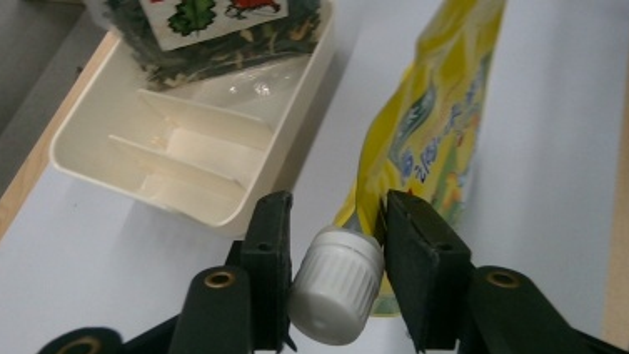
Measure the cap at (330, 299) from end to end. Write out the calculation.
Actual size ≈ 2.8 cm
Edges: (315, 338), (357, 232)
Apparent size = √((357 − 315)² + (338 − 232)²) = 114 px
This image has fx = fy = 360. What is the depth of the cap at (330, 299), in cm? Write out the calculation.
Distance = focal length × actual size / apparent size = 360 × 2.8 / 114 = 8.8 cm
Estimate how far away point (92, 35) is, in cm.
141.8
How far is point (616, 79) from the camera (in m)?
0.28
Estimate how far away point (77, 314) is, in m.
0.31
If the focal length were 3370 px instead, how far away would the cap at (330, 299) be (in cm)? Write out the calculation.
Distance = focal length × actual size / apparent size = 3370 × 2.8 / 114 = 82.8 cm
